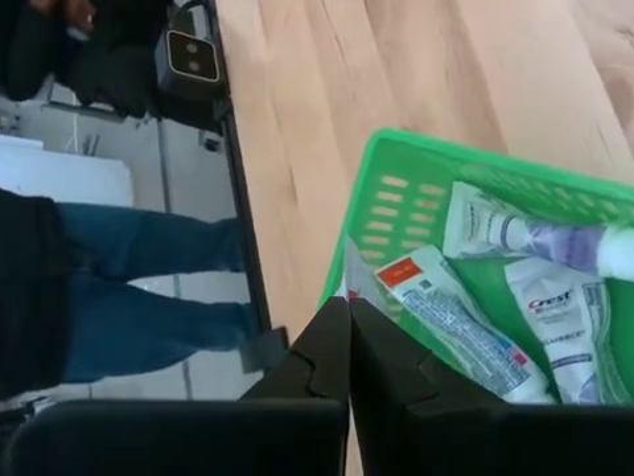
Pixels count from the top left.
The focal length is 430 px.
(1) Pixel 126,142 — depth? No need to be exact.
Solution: 286 centimetres from the camera.
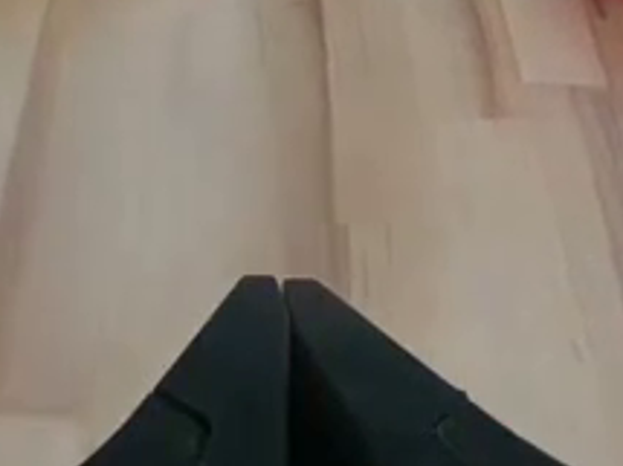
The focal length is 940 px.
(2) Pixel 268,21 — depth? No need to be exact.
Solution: 46 centimetres from the camera.
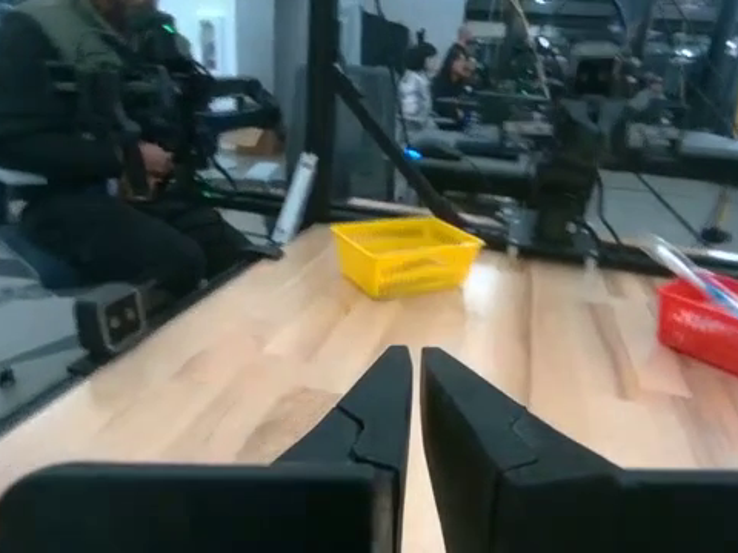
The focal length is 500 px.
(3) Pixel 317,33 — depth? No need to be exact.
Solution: 69 centimetres from the camera.
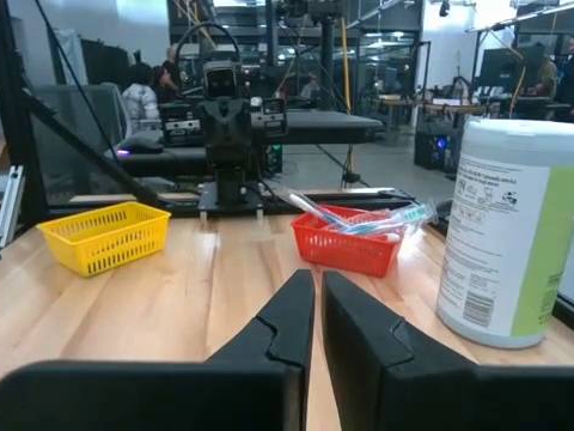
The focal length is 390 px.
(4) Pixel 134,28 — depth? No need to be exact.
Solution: 484 centimetres from the camera.
